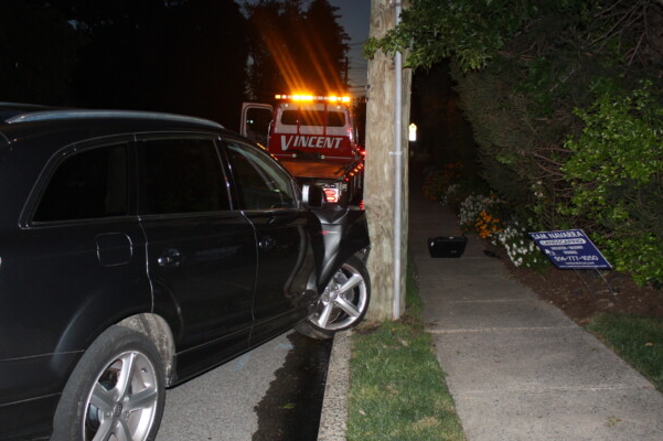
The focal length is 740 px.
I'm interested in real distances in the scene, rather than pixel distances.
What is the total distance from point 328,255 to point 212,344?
6.24 feet

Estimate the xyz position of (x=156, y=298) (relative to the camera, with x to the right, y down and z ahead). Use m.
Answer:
(-0.94, 0.41, 3.89)

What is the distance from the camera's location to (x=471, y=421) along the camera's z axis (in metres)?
4.72

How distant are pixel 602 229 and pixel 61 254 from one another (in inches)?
260

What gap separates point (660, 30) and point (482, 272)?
379 cm

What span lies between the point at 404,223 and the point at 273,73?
5792 centimetres

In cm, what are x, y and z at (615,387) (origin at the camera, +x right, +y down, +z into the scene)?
(199, 118, 527)

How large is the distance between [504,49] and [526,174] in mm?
1631

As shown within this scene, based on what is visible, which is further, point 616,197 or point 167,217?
point 616,197

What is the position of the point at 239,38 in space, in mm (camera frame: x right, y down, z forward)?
(-5294, -10543, 42481)

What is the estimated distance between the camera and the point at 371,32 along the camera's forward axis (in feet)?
23.0

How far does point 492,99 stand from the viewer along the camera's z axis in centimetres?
872

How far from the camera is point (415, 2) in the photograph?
22.3 ft

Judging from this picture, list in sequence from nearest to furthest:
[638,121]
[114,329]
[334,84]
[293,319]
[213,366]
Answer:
[114,329]
[213,366]
[293,319]
[638,121]
[334,84]

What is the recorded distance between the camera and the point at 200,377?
5.81 m

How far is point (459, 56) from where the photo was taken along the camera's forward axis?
283 inches

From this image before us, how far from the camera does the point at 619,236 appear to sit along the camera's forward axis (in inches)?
297

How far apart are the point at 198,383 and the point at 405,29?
3565 millimetres

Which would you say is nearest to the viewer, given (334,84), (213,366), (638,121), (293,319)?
(213,366)

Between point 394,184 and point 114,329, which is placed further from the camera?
point 394,184

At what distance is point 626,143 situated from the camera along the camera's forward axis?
6.96 m

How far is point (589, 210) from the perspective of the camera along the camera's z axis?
26.8 ft

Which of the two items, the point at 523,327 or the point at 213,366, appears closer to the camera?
the point at 213,366
